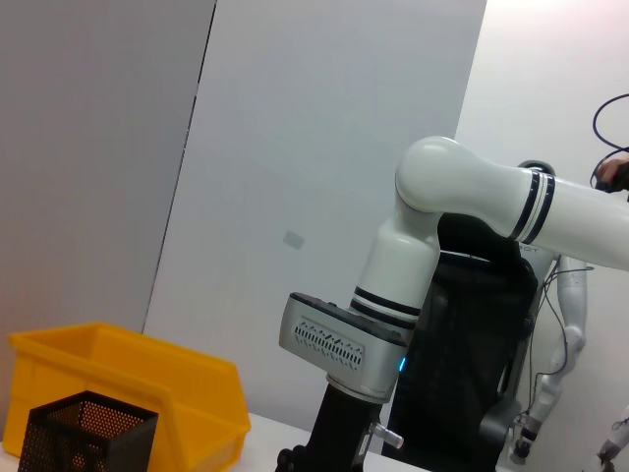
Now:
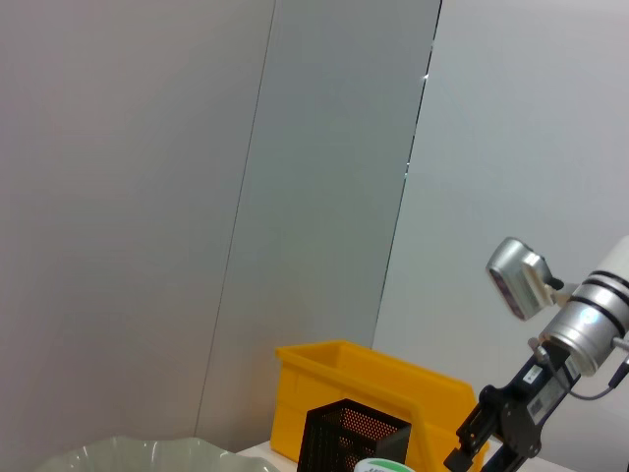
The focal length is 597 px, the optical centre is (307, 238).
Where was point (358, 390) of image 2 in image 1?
[103, 379]
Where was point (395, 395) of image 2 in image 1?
[145, 382]
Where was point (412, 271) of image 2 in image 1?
[189, 245]
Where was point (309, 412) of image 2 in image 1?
[31, 411]
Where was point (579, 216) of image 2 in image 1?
[350, 194]
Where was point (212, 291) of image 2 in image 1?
out of view
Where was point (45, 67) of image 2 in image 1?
out of view
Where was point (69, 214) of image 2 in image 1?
out of view
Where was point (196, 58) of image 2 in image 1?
out of view
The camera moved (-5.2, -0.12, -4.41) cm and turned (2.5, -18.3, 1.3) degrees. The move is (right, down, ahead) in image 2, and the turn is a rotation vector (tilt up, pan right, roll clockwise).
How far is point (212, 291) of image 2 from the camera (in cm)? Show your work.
In image 1: out of view, so can't triangulate
Depth: about 63.9 cm
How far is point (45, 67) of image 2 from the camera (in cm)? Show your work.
In image 1: out of view, so can't triangulate
Depth: about 44.1 cm
